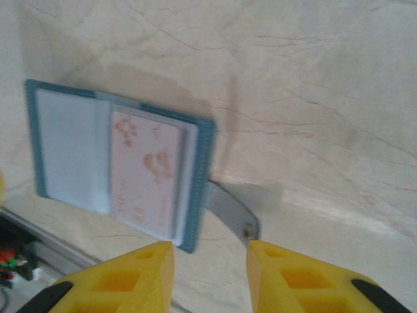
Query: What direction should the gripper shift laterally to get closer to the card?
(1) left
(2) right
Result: (1) left
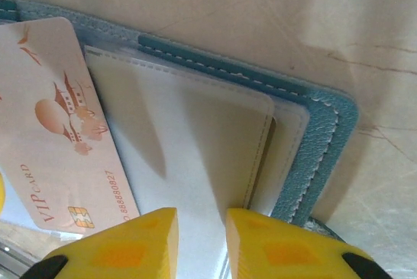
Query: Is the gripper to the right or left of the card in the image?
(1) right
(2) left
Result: (1) right
